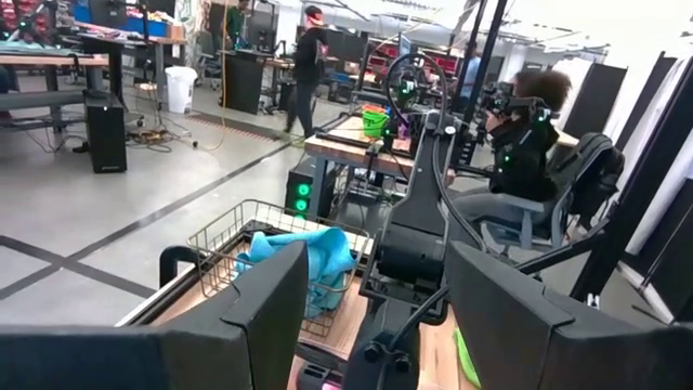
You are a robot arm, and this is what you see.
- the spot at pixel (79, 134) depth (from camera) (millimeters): 3417
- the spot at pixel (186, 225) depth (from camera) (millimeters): 2472
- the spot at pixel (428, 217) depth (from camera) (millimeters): 362
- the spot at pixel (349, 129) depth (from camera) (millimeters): 2184
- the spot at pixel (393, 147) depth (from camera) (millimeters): 1932
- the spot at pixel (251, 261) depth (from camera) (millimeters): 616
